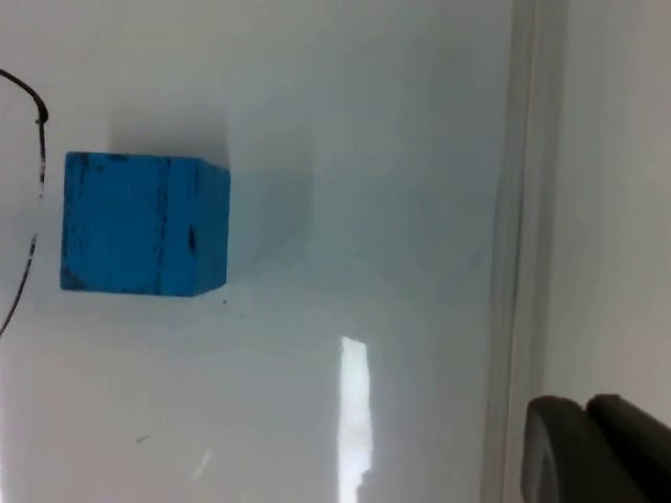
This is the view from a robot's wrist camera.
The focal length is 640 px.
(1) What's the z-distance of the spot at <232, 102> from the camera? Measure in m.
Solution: 0.28 metres
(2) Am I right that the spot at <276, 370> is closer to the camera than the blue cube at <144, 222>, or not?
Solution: No
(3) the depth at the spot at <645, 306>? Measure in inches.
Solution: 11 inches
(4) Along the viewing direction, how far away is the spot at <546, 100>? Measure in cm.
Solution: 27 centimetres
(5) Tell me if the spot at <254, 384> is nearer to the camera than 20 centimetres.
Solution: No
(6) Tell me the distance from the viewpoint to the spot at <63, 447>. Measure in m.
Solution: 0.29 metres
